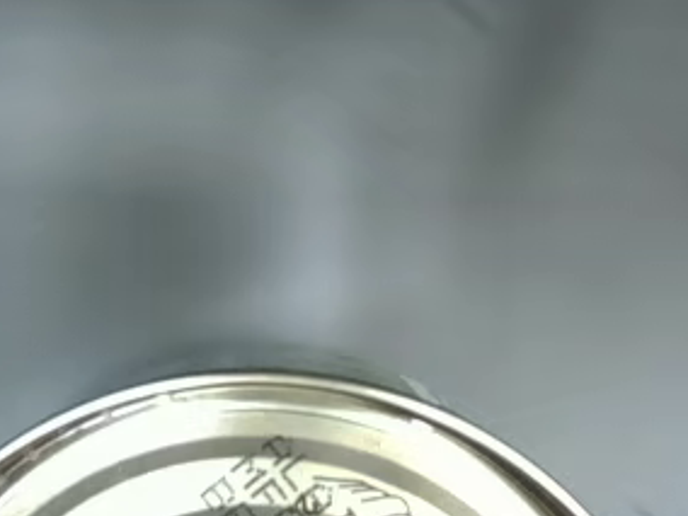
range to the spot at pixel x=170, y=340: 11 centimetres
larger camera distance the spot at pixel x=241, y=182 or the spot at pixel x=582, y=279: the spot at pixel x=582, y=279
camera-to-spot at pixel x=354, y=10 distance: 11 centimetres
